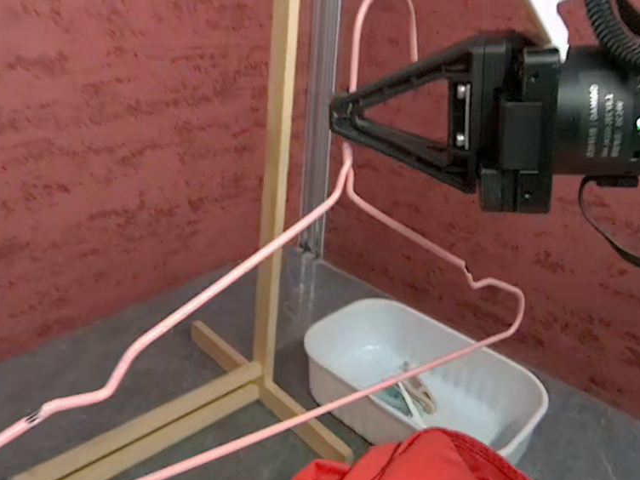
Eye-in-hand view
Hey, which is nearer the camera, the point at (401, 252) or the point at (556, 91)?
The point at (556, 91).

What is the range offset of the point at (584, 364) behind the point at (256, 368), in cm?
Approximately 15 cm.

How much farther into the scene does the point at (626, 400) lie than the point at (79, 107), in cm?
Approximately 11 cm.

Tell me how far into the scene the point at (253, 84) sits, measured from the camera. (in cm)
Approximately 85 cm.

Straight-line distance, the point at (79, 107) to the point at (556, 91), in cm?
Approximately 58 cm.

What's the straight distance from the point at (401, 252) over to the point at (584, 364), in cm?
Approximately 30 cm.

